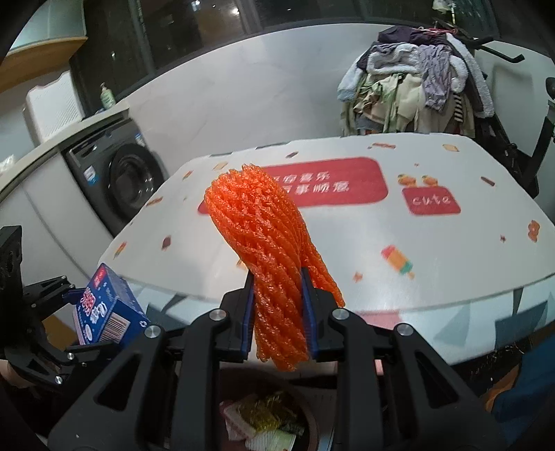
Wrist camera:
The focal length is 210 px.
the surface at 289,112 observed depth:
112 centimetres.
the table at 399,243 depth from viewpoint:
24 centimetres.
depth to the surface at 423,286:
18 centimetres.
